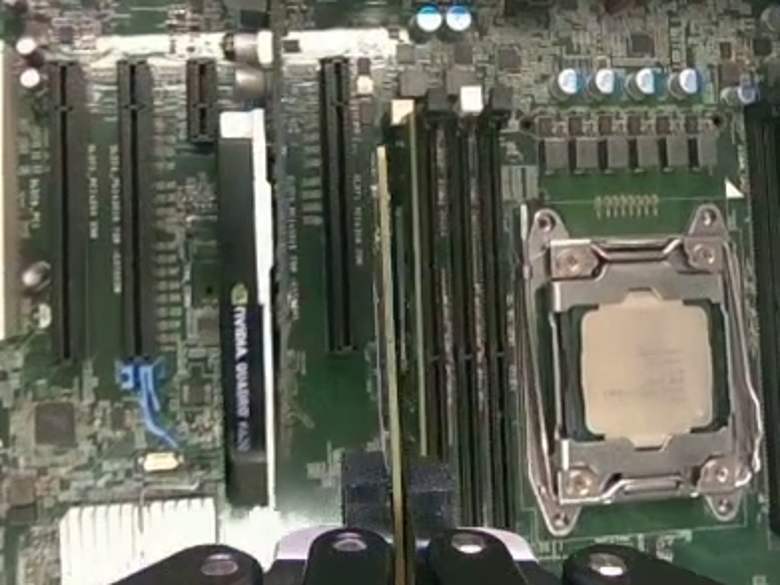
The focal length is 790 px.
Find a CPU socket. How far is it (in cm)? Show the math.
Position in the image: (635, 370)
Edge pixels: (627, 239), (649, 497)
Size in pixels = √((649 - 627)² + (497 - 239)²) = 259 px
Actual size ≈ 8.2 cm
Distance from the camera = focal length · actual size / size in pixels = 790 · 8.2 / 259 = 25.0 cm
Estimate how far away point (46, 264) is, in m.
0.234
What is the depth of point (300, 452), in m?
0.242
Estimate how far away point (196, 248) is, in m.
0.241
